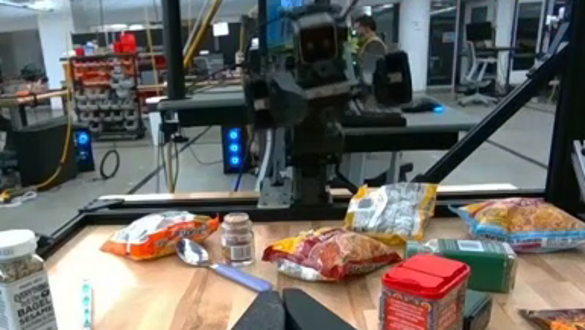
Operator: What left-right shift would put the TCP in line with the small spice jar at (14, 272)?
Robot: Left 20.3 cm
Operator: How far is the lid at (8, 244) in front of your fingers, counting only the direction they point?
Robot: 29.6 cm
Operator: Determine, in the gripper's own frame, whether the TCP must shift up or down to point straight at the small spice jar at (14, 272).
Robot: Down
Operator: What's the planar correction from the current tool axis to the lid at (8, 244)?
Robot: Left 20.7 cm; down 10.6 cm
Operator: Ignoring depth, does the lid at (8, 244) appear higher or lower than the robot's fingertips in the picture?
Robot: Higher
